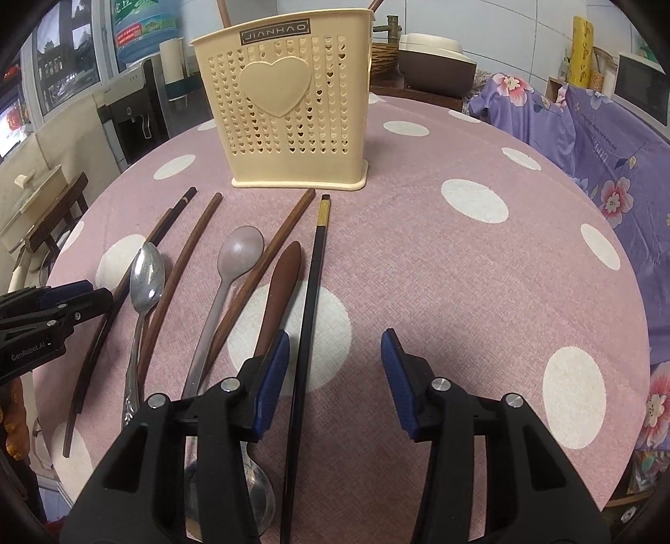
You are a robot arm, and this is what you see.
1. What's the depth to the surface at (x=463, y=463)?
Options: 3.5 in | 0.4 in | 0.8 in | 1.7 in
1.7 in
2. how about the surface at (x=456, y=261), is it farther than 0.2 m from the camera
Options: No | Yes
No
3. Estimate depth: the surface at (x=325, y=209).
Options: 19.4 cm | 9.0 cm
19.4 cm
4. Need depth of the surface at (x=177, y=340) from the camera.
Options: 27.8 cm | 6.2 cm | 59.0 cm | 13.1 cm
13.1 cm
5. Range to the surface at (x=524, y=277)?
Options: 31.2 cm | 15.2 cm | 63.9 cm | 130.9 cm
15.2 cm
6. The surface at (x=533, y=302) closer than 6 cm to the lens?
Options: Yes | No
No
